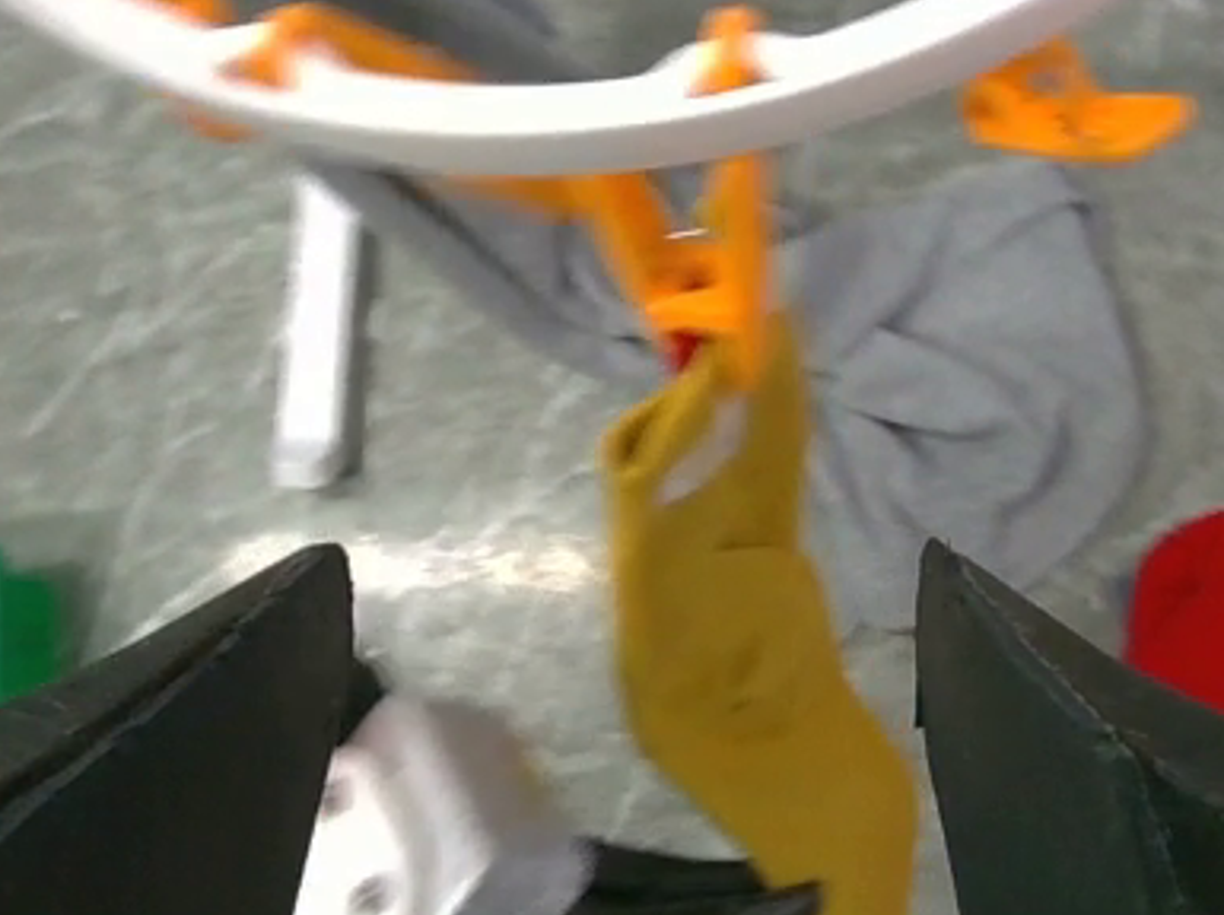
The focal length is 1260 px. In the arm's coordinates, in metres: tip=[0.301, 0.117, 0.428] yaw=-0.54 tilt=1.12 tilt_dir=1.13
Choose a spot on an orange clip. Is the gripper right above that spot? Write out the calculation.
Orange clip: at (1038, 103)
Spot straight below the gripper: (791, 652)
Gap right in the picture ~ 0.056 m
Gap up in the picture ~ 0.078 m
Picture right, in the arm's axes = (cos(yaw), sin(yaw)) = (cos(-0.54), sin(-0.54)) = (0.858, -0.514)
Picture up, in the arm's axes = (-sin(yaw), cos(yaw)) = (0.514, 0.858)
Move = gap right * picture right + gap up * picture up = 0.056 * (0.858, -0.514) + 0.078 * (0.514, 0.858) = (0.088, 0.038) m
New position = tip + move = (0.301, 0.117) + (0.088, 0.038) = (0.389, 0.155) m
Distance to move = sqrt(0.088**2 + 0.038**2) = 0.096 m
Lined up (within 0.02 m)? 0.096 >= 0.02, so no
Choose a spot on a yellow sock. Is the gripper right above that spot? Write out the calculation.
Yellow sock: at (742, 700)
Spot straight below the gripper: (791, 652)
Gap right in the picture ~ -0.011 m
Gap up in the picture ~ -0.011 m
Picture right, in the arm's axes = (cos(yaw), sin(yaw)) = (cos(-0.54), sin(-0.54)) = (0.858, -0.514)
Picture up, in the arm's axes = (-sin(yaw), cos(yaw)) = (0.514, 0.858)
Move = gap right * picture right + gap up * picture up = -0.011 * (0.858, -0.514) + (-0.011) * (0.514, 0.858) = (-0.015, -0.004) m
New position = tip + move = (0.301, 0.117) + (-0.015, -0.004) = (0.286, 0.113) m
Distance to move = sqrt((-0.015)**2 + (-0.004)**2) = 0.016 m
Lined up (within 0.02 m)? 0.016 < 0.02, so yes
